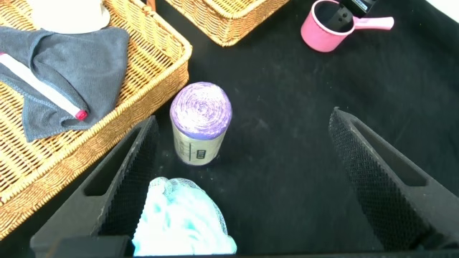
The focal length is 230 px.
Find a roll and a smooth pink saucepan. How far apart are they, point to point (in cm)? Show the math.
Roll: at (201, 110), depth ≈ 23.3 cm
Smooth pink saucepan: at (323, 39), depth ≈ 42.4 cm
Offset across the image ≈ 25.1 cm
Depth offset = 42.4 − 23.3 = 19.1 cm
Straight-line distance = √(offset across the image² + depth offset²) = √(25.1² + 19.1²) = 31.5 cm
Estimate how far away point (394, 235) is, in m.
0.076
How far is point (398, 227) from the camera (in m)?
0.074
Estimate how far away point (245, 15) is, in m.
0.373
